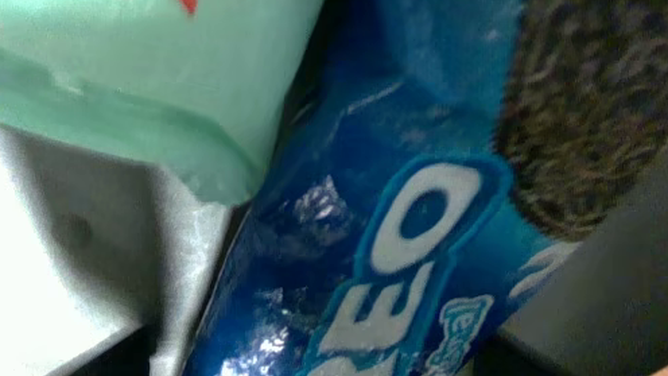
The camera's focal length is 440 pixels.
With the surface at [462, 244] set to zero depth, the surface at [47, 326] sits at 2 cm.
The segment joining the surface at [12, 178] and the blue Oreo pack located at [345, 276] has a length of 6 cm.
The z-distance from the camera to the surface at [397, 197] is 6 cm.
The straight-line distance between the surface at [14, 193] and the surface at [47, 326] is 3 cm.
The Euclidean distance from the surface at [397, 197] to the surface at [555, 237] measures 3 cm.
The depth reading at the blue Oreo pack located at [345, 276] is 6 cm.
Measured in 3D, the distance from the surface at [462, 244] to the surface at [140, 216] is 5 cm.
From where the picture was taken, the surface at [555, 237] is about 7 cm away.
